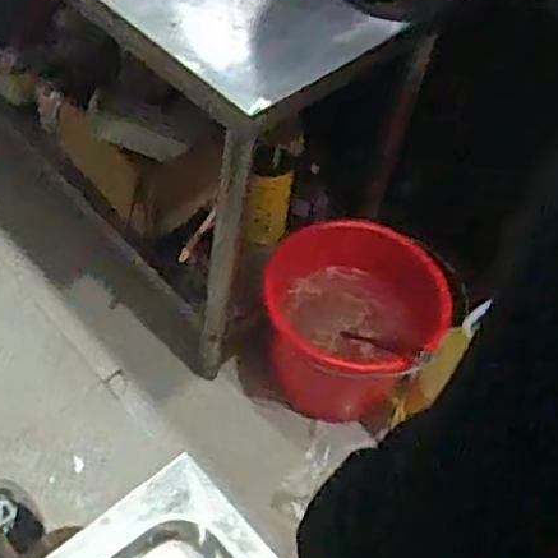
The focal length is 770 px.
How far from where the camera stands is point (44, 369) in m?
1.470

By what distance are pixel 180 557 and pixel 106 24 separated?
0.738 meters

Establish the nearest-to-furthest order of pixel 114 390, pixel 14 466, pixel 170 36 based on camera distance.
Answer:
pixel 170 36 → pixel 14 466 → pixel 114 390

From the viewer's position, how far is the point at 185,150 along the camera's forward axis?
4.532 ft

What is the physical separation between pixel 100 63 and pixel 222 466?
2.698ft

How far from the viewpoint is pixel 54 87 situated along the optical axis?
1556mm

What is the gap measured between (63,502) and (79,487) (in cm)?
3.9

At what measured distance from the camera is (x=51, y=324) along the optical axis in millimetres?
1536

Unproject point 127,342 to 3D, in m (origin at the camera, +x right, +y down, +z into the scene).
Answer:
(-0.314, 0.131, 1.541)

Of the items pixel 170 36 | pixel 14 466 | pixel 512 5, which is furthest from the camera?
pixel 14 466

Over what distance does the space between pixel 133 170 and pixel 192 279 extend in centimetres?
23.5

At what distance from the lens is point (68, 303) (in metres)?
1.558

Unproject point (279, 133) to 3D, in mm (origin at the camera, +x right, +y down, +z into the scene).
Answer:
(-6, -270, 1440)

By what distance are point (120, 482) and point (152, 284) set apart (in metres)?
0.373

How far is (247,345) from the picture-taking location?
1.531m

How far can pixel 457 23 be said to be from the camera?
116.6cm

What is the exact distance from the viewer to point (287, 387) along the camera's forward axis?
1521 millimetres

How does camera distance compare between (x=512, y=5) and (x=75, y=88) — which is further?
(x=75, y=88)

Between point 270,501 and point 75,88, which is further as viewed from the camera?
point 75,88

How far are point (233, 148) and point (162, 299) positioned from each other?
330 millimetres

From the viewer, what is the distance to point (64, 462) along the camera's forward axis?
1.367m

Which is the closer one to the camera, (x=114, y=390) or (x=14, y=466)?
(x=14, y=466)

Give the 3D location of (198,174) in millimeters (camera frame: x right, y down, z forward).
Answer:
(-154, -194, 1420)
